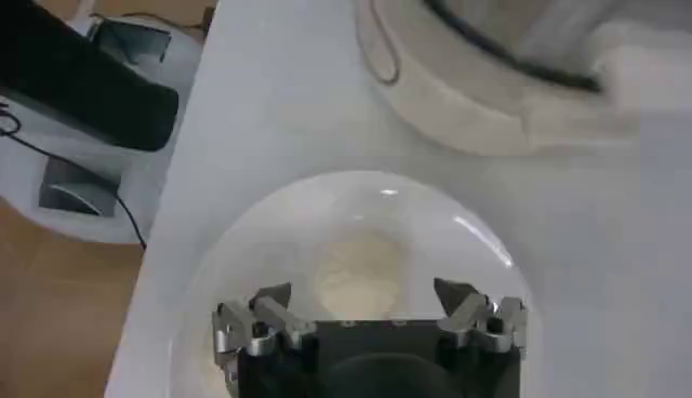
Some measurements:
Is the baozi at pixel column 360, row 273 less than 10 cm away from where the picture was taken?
No.
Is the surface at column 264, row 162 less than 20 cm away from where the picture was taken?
No.
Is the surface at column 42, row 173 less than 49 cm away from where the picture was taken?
No.
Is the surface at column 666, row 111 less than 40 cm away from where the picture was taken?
Yes.
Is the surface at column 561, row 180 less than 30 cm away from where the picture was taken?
No.
